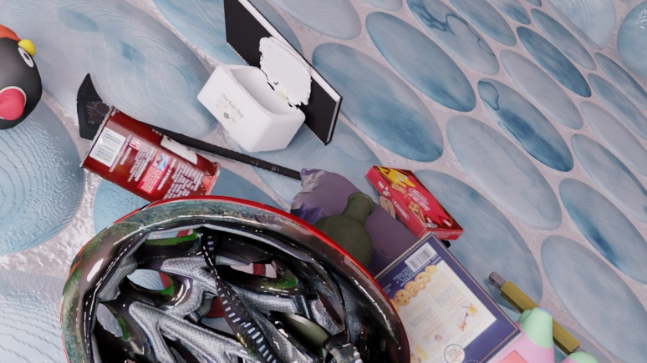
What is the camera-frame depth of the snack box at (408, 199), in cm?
107.0
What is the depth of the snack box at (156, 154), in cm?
76.4
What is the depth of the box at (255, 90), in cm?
93.6
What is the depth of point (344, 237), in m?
0.730
